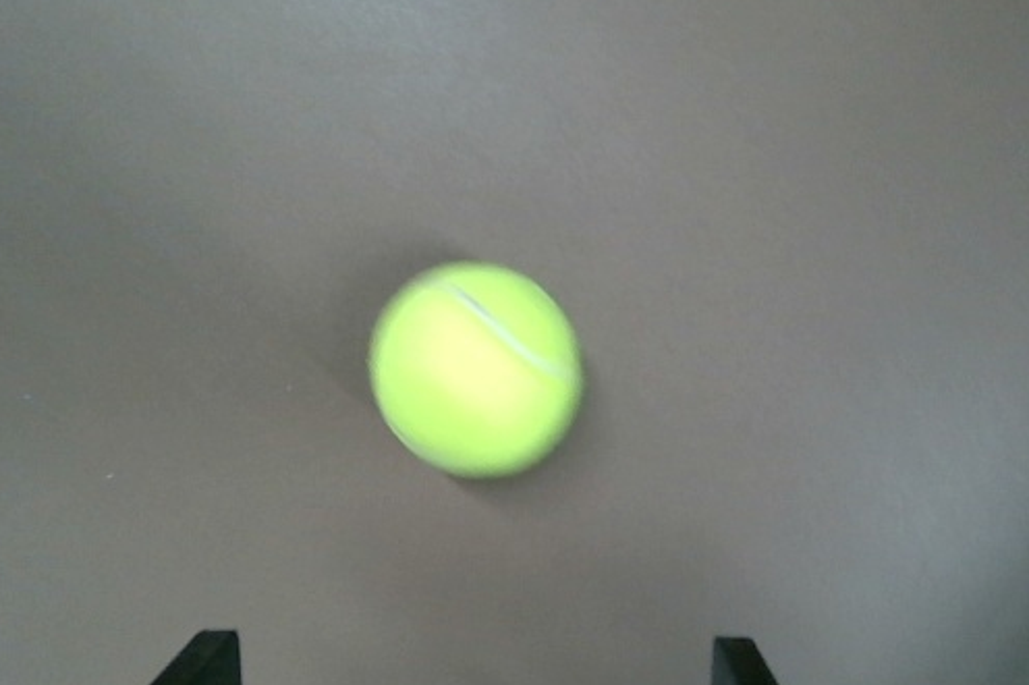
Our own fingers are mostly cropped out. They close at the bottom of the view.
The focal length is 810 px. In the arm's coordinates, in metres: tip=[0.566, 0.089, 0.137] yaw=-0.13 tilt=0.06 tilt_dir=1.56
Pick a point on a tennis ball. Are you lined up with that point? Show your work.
Tennis ball: at (478, 370)
Spot straight below the gripper: (506, 504)
Error right in the image ≈ -0.006 m
Error up in the image ≈ 0.053 m
Image right, in the arm's axes = (cos(yaw), sin(yaw)) = (cos(-0.13), sin(-0.13)) = (0.992, -0.130)
Image up, in the arm's axes = (-sin(yaw), cos(yaw)) = (0.130, 0.992)
Move = error right × image right + error up × image up = -0.006 × (0.992, -0.130) + 0.053 × (0.130, 0.992) = (0.001, 0.053) m
New position = tip + move = (0.566, 0.089) + (0.001, 0.053) = (0.567, 0.142) m
Distance to move = √(0.001² + 0.053²) = 0.053 m
Lined up (within 0.02 m)? 0.053 ≥ 0.02, so no
